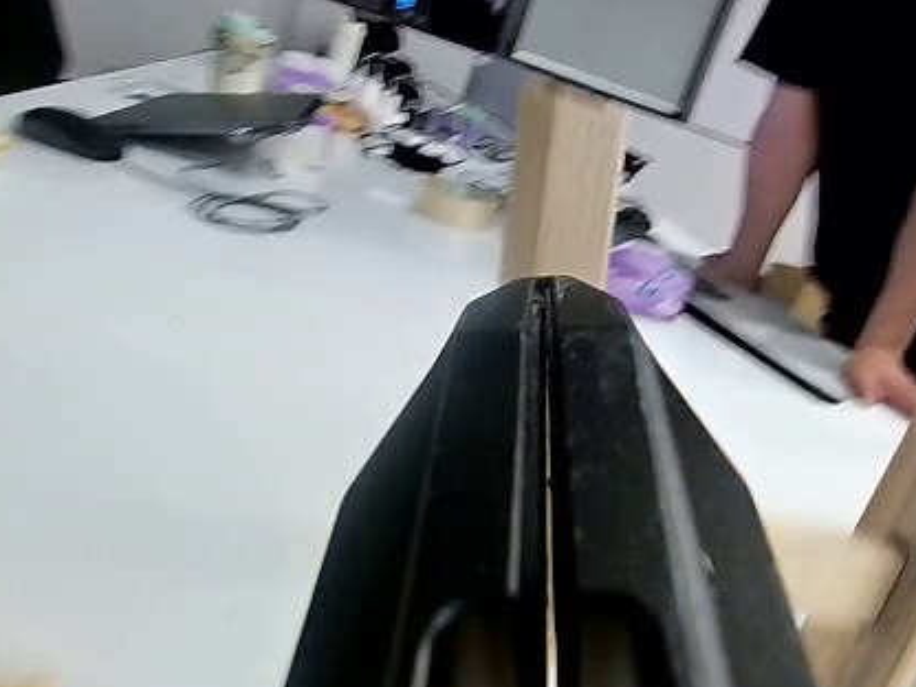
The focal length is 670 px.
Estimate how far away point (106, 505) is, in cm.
29.0
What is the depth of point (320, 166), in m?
0.962
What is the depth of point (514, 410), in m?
0.066
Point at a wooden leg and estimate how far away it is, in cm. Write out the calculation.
Position in the image: (562, 199)
Opposite edges: (513, 178), (616, 190)
Span in the image = sqrt((616 - 513)^2 + (190 - 178)^2) = 104 px
True span: about 2.3 cm
Distance from the camera = focal length * true span / span in the image = 670 * 2.3 / 104 = 14.8 cm
